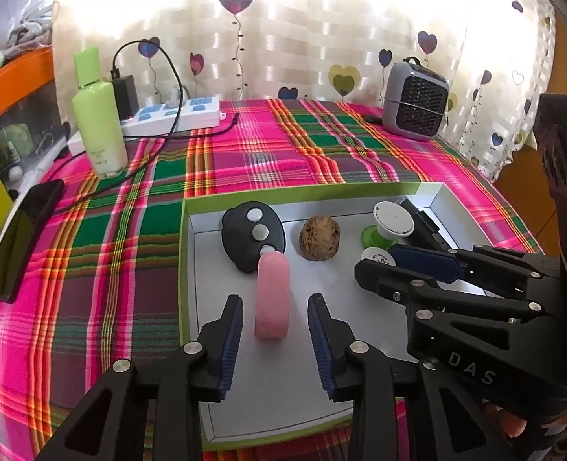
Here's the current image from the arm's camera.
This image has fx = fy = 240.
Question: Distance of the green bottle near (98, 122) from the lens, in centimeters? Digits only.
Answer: 17.3

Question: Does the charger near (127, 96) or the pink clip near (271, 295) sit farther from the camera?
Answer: charger

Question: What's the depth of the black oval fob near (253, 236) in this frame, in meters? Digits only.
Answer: 0.149

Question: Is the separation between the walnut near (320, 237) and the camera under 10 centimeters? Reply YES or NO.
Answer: NO

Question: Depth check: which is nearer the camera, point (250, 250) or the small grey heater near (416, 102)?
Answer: point (250, 250)

